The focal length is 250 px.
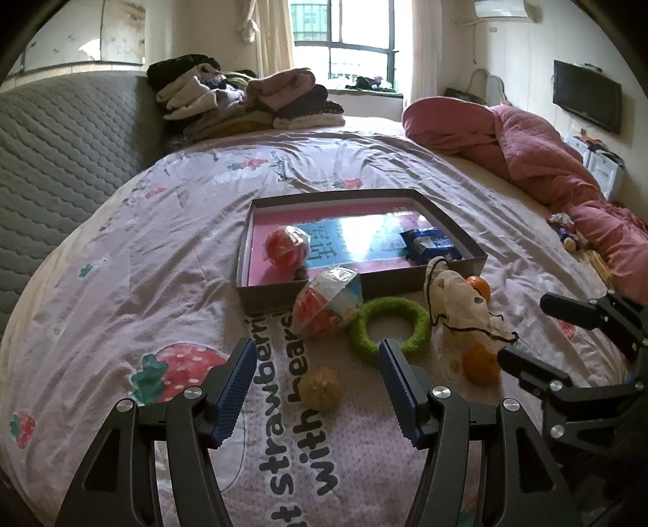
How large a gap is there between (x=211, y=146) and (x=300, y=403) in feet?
3.148

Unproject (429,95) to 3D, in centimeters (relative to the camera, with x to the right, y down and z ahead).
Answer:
(131.2, -218.6, 219.5)

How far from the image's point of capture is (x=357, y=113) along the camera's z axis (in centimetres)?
245.7

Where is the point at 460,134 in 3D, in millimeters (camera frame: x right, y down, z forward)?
(523, -534, 713)

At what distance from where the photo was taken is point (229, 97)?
1013 millimetres

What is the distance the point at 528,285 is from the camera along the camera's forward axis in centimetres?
26.6

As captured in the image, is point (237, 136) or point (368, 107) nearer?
point (237, 136)

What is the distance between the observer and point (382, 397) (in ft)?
0.599

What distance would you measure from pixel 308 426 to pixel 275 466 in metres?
0.042

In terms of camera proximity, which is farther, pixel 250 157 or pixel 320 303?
pixel 250 157

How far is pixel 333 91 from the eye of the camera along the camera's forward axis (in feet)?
7.403

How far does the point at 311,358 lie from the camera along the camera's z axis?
21.2cm

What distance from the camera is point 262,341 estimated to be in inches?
8.87

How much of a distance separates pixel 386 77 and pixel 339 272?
3.856 m

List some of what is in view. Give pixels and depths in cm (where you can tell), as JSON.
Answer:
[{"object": "pink quilt", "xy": [547, 170]}, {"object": "wrapped red ball", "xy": [286, 247], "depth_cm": 26.1}, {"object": "blue packet", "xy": [429, 243], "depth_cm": 29.5}, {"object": "shallow grey box", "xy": [361, 284]}, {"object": "yellowish fruit", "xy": [320, 387], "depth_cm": 16.9}, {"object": "grey quilted headboard", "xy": [61, 154]}]

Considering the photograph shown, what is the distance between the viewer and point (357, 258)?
1.030ft

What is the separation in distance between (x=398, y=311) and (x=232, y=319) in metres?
0.168

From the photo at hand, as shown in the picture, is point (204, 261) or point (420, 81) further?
point (420, 81)
